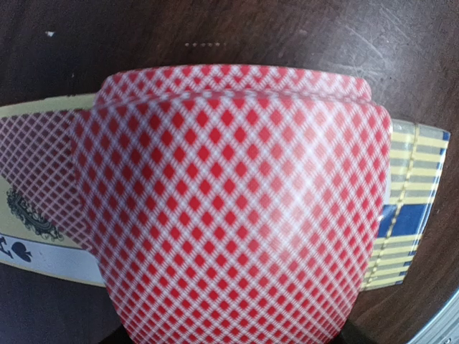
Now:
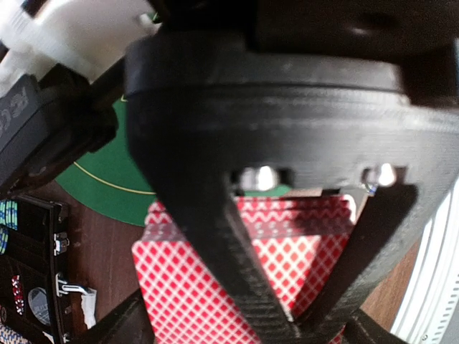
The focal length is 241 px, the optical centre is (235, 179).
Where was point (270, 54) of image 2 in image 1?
out of view
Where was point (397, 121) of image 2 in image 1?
out of view
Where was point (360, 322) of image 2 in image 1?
on the gripper
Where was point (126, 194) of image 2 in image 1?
out of view
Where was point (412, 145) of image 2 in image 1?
out of view
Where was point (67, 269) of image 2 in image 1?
out of view
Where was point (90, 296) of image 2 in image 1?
out of view
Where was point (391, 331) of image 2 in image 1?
[424, 328]
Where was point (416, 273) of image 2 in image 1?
out of view
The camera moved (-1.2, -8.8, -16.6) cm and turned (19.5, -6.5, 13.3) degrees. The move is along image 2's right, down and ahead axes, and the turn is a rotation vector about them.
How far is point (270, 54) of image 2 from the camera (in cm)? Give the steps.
Same point in image 1: out of view, so can't triangulate
Depth ≈ 2.6 cm
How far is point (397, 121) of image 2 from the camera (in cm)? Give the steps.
Same point in image 1: out of view, so can't triangulate
Depth ≈ 2.7 cm
